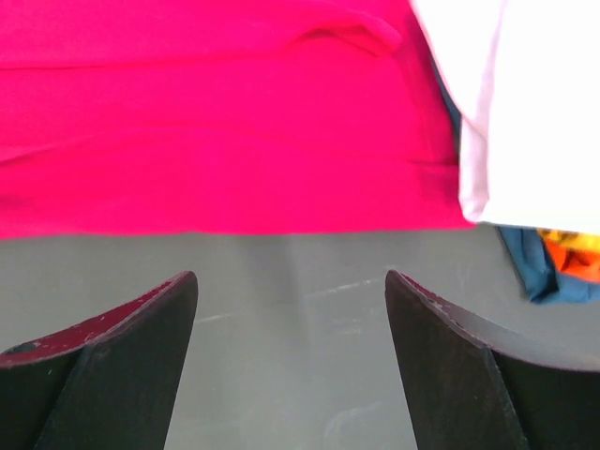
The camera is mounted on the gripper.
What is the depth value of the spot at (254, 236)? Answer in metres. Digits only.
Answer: 0.278
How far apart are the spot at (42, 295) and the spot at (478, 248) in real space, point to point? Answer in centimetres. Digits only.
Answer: 33.0
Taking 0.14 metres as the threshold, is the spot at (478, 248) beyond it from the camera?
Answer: yes
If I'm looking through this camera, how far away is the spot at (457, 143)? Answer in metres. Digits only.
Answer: 0.293
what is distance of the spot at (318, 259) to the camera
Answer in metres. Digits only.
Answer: 0.279
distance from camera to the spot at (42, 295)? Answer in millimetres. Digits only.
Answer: 265
